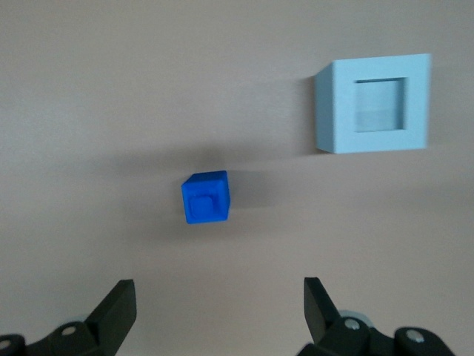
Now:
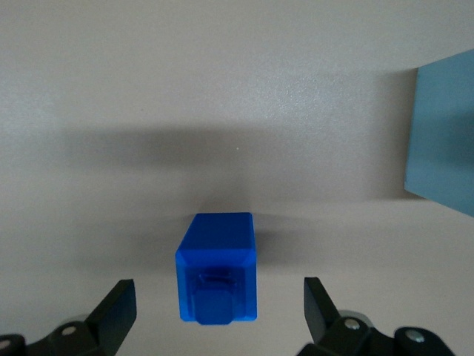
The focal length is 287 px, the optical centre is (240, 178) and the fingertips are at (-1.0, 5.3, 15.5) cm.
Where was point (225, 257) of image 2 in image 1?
[208, 185]
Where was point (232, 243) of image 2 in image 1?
[212, 179]
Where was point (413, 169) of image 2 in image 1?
[318, 134]
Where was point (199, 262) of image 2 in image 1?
[194, 191]
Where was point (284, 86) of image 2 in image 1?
[237, 93]
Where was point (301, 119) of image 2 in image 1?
[249, 111]
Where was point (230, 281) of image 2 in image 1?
[212, 196]
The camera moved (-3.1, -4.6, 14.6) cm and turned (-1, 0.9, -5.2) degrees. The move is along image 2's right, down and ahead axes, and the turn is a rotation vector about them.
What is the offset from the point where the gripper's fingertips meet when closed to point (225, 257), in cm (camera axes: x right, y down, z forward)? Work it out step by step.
Same point in image 1: (208, 185)
Lens distortion: small
Without the rotation = (208, 185) rotated by (1, -0.9, 5.2) degrees = (203, 177)
Disparity in y = 177 - 257 = -80 px
Pixels from centre = 177 - 178 = -1 px
Depth = (focal length × move down - pixels from centre × move ahead) / disparity = (287 × (-4.6) - (-1) × 14.6) / (-80) = (-1320.2 - (-14.6)) / (-80) = -1305.6 / (-80) = 16.3 cm
Right of the camera = (x - centre x) × depth / focal length = (225 - 240) × 16.3 / 287 = -0.9 cm
Down from the camera = (y - centre y) × depth / focal length = (257 - 178) × 16.3 / 287 = 4.5 cm
Offset = (right, down, depth) - fingertips = (-0.9, 4.5, 16.3) - (-1.0, 5.3, 15.5) = (0.1, -0.8, 0.8) cm
If I closed now, would that point be between the fingertips? maybe
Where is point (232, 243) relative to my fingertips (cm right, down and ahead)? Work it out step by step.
Same point in image 1: (212, 179)
Lens distortion: small
Without the rotation = (212, 179) rotated by (1, -0.9, 5.2) degrees = (208, 171)
Disparity in y = 171 - 243 = -72 px
Pixels from centre = 171 - 178 = -7 px
Depth = (focal length × move down - pixels from centre × move ahead) / disparity = (287 × (-4.6) - (-7) × 14.6) / (-72) = (-1320.2 - (-102.2)) / (-72) = -1218 / (-72) = 16.9 cm
Right of the camera = (x - centre x) × depth / focal length = (232 - 240) × 16.9 / 287 = -0.5 cm
Down from the camera = (y - centre y) × depth / focal length = (243 - 178) × 16.9 / 287 = 3.8 cm
Offset = (right, down, depth) - fingertips = (-0.5, 3.8, 16.9) - (-1.0, 5.3, 15.5) = (0.5, -1.5, 1.4) cm
If I closed now, would that point be between the fingertips? no
